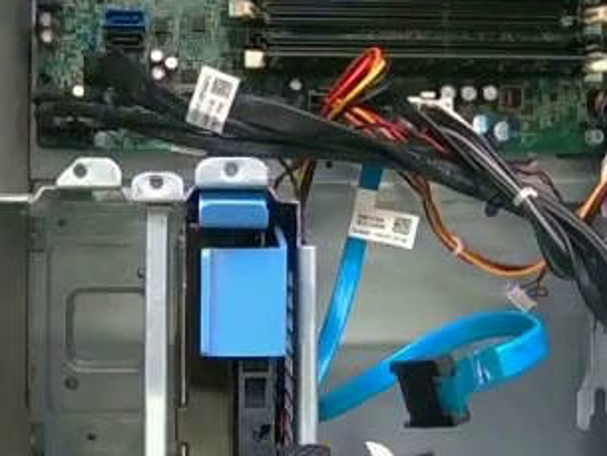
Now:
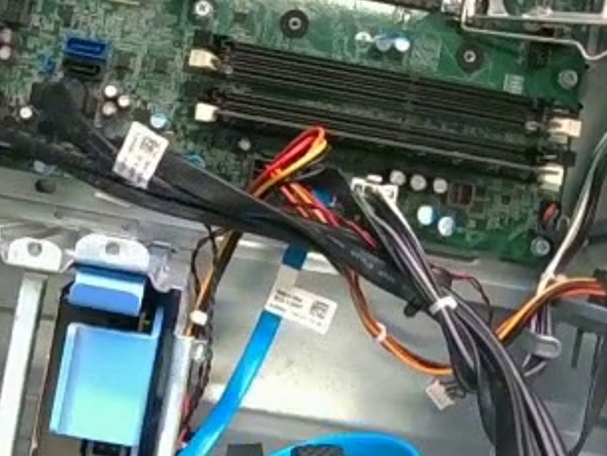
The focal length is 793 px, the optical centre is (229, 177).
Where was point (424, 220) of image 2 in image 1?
[480, 128]
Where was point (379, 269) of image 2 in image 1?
[456, 175]
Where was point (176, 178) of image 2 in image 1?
[250, 116]
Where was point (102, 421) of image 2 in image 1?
[248, 336]
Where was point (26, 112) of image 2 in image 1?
[79, 90]
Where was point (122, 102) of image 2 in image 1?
[169, 64]
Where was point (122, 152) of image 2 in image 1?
[193, 100]
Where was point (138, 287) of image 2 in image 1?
[261, 202]
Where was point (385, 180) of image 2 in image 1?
[437, 95]
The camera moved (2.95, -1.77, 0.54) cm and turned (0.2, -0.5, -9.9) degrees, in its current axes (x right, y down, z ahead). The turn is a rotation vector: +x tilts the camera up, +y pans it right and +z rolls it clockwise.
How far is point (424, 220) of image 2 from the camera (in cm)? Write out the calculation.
Match in image 1: (480, 128)
Lens distortion: small
Corrected for the turn = (480, 128) rotated by (-0.2, 0.5, 9.9) degrees = (492, 175)
Disparity in x = 492 - 424 = 68 px
Pixels from centre = 492 - 229 = 263 px
Depth = (focal length * move right - pixels from centre * move ahead) / disparity = (793 * 2.95 - 263 * 0.54) / 68 = (2339.35 - 142.02) / 68 = 2197.33 / 68 = 32.3 cm
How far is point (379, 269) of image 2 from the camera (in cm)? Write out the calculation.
Match in image 1: (456, 175)
Lens distortion: small
Corrected for the turn = (456, 175) rotated by (-0.2, 0.5, 9.9) degrees = (460, 218)
Disparity in x = 460 - 379 = 81 px
Pixels from centre = 460 - 229 = 231 px
Depth = (focal length * move right - pixels from centre * move ahead) / disparity = (793 * 2.95 - 231 * 0.54) / 81 = (2339.35 - 124.74) / 81 = 2214.61 / 81 = 27.3 cm
